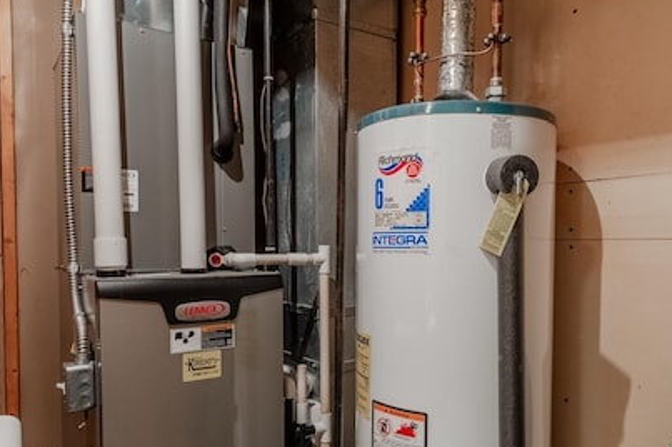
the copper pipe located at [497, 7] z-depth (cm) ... 144.3
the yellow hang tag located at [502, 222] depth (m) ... 1.192
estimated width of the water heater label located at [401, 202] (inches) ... 4.7
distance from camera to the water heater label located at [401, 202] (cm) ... 126.7
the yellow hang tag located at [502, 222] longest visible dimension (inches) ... 6.1
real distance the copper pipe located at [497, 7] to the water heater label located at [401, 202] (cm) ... 56.9
